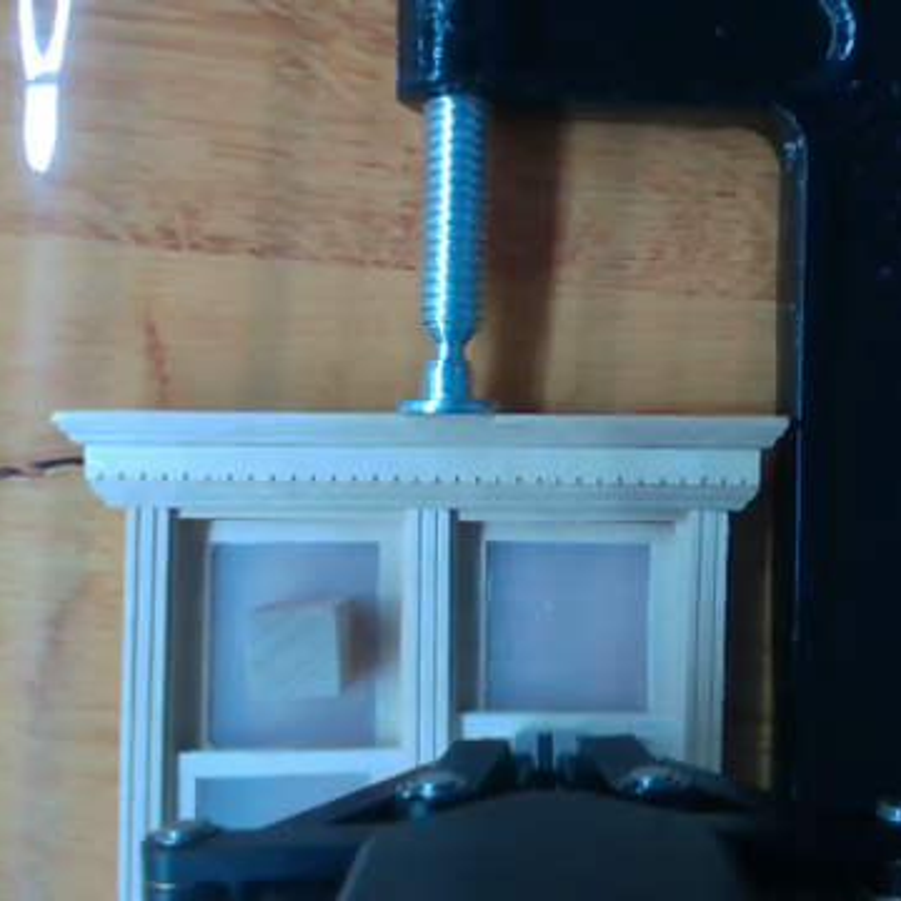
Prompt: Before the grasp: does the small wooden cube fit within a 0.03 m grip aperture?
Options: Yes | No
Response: Yes

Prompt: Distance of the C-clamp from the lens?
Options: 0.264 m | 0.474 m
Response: 0.264 m

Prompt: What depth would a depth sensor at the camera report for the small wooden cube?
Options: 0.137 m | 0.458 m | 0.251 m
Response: 0.251 m

